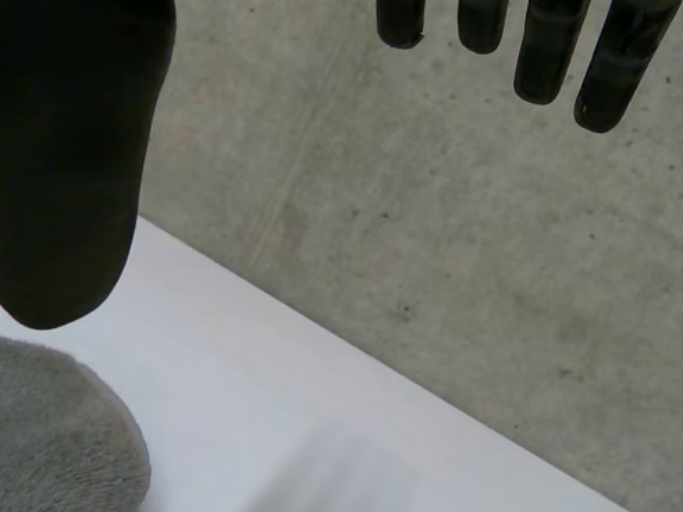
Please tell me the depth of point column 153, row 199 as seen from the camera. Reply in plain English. Point column 153, row 199 lies at roughly 77.8 cm from the camera.
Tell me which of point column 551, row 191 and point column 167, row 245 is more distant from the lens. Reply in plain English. Of point column 551, row 191 and point column 167, row 245, the one sitting further away is point column 167, row 245.
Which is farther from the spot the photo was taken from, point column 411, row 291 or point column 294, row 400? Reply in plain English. Of point column 411, row 291 and point column 294, row 400, the more remote from the camera is point column 411, row 291.
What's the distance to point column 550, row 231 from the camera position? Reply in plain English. The picture puts point column 550, row 231 at a depth of 61.4 cm.
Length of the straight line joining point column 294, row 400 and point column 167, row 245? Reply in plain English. Measured in 3D, the distance from point column 294, row 400 to point column 167, row 245 is 30.6 cm.
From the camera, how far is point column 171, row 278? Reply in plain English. The camera sees point column 171, row 278 at a depth of 65.2 cm.
